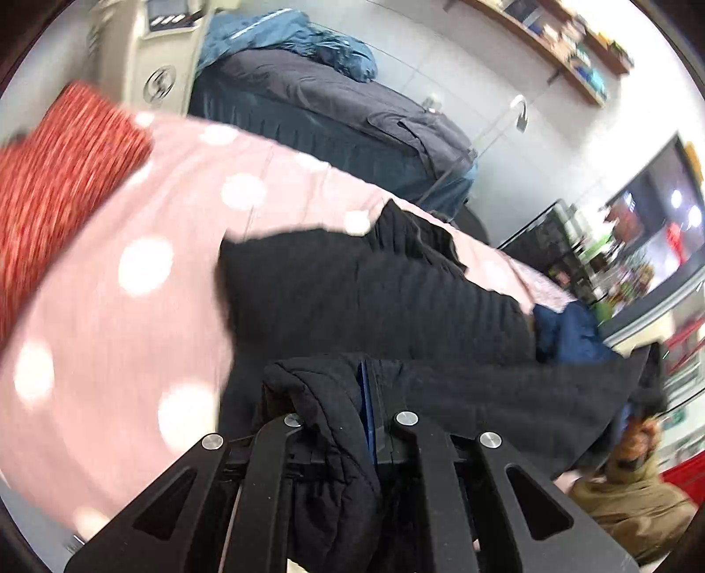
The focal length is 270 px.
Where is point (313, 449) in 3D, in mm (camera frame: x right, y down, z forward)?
(-13, 50, 78)

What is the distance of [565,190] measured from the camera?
1190 mm

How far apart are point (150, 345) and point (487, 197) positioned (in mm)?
1846

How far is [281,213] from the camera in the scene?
0.397 meters

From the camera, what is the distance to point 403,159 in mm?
906

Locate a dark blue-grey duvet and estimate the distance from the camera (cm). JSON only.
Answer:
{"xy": [335, 114], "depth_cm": 88.1}

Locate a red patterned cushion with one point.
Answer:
(61, 176)

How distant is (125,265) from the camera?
22.9cm

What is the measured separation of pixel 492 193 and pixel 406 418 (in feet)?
5.950

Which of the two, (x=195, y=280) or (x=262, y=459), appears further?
(x=195, y=280)

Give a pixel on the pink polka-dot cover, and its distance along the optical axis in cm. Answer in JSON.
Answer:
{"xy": [131, 264], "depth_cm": 23.5}

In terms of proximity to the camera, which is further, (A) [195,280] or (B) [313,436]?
(A) [195,280]

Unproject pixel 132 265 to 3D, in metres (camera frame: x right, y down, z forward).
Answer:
(-0.253, -0.037, 0.235)

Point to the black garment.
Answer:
[379,286]

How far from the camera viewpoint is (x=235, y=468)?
0.063 meters

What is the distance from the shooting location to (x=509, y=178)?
4.492 feet

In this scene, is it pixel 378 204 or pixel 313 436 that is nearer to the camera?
pixel 313 436

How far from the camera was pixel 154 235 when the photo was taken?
26.7 centimetres

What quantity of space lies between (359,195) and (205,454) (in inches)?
20.28

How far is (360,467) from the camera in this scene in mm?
72

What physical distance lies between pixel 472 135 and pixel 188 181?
1615 millimetres
